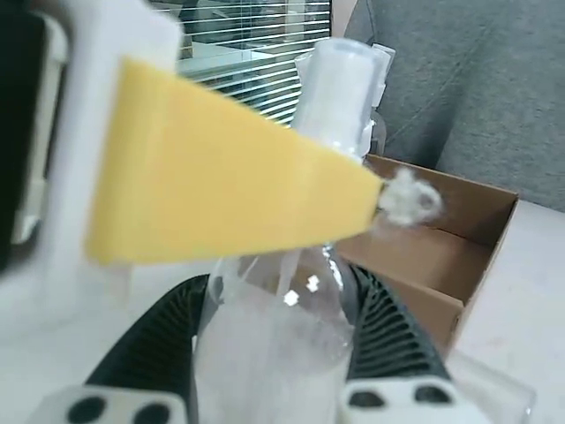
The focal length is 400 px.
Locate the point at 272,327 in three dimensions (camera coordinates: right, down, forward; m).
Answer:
(-0.005, 0.031, 0.108)

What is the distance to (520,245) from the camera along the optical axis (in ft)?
1.095

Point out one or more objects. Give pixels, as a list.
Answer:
- clear plastic bottle [269,354]

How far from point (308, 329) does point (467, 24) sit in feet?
1.325

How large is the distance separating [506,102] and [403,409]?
1.260 feet

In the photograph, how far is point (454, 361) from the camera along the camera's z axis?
23.1 cm

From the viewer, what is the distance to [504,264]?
31.2 cm

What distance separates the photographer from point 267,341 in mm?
109

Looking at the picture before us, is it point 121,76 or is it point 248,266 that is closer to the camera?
point 121,76

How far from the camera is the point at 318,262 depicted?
109mm

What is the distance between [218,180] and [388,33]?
19.10 inches

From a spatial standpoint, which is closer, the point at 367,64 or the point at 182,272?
the point at 367,64

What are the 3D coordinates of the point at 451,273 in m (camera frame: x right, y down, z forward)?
(0.120, 0.045, 0.298)

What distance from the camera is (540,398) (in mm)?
212

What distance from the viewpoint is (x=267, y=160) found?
66mm

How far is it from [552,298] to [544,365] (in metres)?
0.067

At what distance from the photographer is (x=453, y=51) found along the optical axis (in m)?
0.422

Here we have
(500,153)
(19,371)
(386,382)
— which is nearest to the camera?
(386,382)
